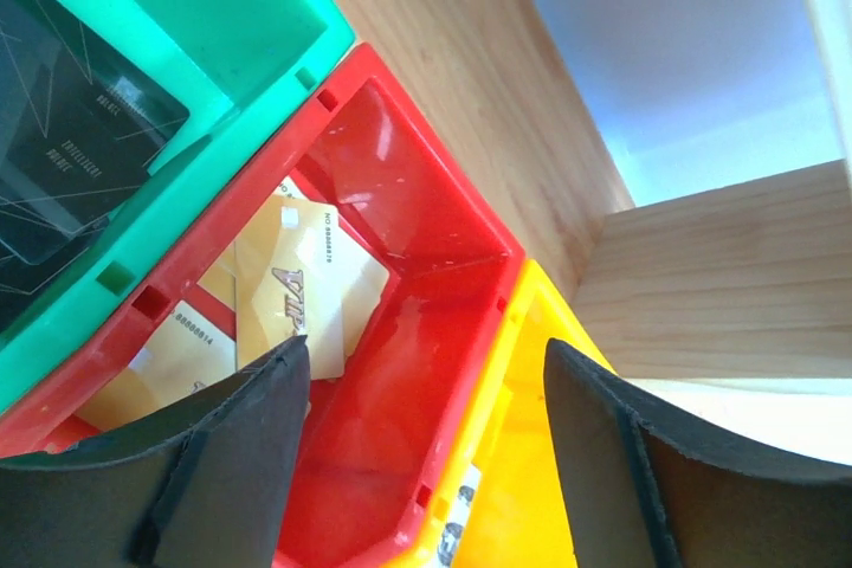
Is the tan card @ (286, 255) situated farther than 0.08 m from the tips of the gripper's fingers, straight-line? Yes
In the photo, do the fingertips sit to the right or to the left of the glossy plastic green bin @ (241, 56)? right
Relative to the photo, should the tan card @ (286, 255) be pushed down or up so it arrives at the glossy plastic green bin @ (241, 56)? up
